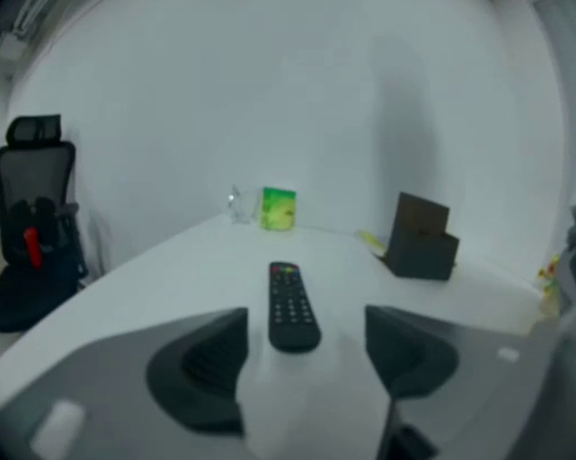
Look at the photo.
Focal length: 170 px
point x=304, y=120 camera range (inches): 16.7
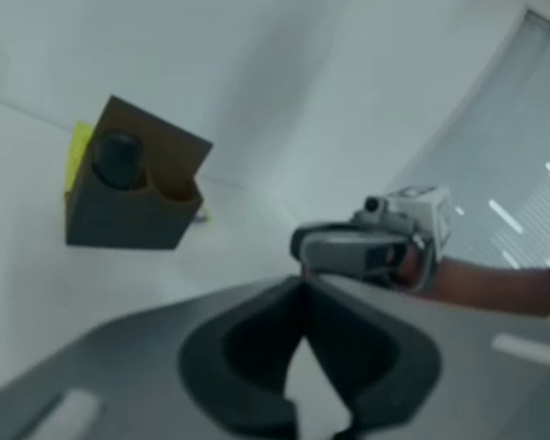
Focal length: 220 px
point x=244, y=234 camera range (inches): 20.9
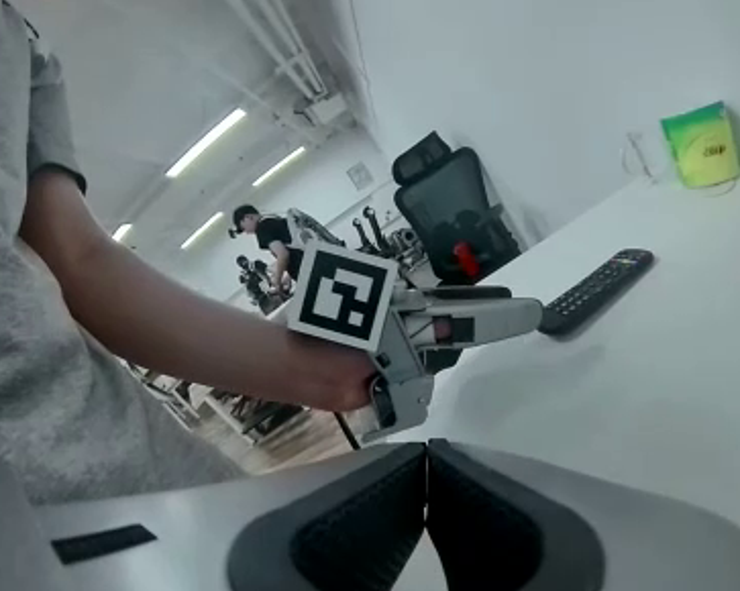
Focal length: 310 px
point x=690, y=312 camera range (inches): 6.5
